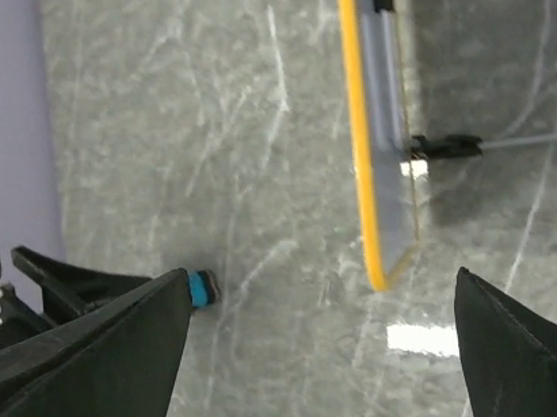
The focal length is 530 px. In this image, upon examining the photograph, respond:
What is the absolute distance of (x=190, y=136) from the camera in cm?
60.7

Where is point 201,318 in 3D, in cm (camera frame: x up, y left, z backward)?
(-12.6, 8.7, -61.7)

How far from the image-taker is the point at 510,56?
1.170 feet

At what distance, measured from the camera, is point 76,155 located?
0.788m

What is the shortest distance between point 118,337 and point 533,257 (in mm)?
325

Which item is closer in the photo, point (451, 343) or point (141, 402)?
point (141, 402)

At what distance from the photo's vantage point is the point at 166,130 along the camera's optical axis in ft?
2.091

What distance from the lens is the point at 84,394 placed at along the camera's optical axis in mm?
93

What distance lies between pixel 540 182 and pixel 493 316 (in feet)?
0.918

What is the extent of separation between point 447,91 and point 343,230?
15.0cm

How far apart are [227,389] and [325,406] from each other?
0.466ft

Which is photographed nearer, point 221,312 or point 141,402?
point 141,402

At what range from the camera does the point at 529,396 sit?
0.282 ft

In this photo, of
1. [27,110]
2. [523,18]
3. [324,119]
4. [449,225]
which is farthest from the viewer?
[27,110]

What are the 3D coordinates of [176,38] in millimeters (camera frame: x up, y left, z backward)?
(190, 112, -613)

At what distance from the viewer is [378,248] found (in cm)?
20.3

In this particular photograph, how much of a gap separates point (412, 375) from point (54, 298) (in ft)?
1.003

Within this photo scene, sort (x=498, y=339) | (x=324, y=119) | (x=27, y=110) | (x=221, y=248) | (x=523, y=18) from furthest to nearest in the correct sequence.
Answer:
(x=27, y=110), (x=221, y=248), (x=324, y=119), (x=523, y=18), (x=498, y=339)

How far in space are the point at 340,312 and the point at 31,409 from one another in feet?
1.359

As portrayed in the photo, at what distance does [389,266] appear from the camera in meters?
0.223

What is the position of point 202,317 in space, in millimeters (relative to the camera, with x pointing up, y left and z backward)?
(-124, 85, -615)

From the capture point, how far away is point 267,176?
529mm

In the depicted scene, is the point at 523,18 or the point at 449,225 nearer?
the point at 523,18
